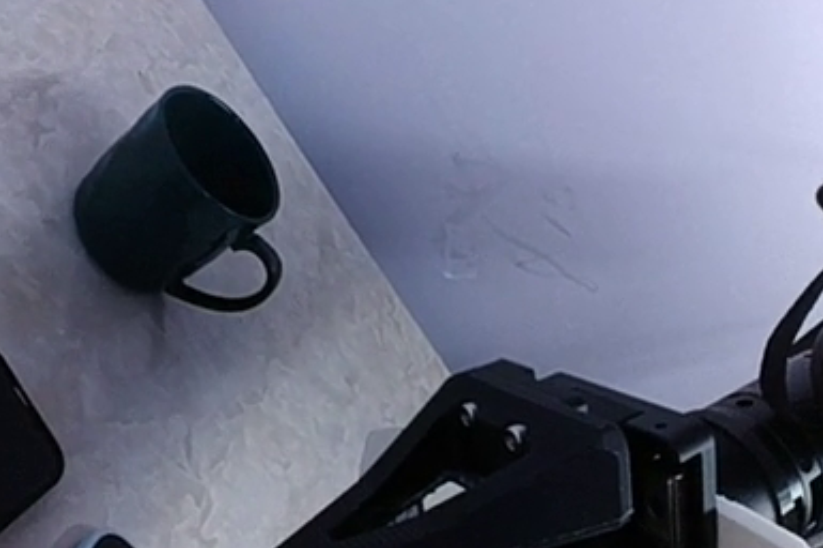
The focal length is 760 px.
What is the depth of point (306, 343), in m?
0.530
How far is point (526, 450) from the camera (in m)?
0.165
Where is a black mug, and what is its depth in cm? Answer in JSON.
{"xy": [182, 193], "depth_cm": 35.5}
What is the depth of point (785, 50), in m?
0.637
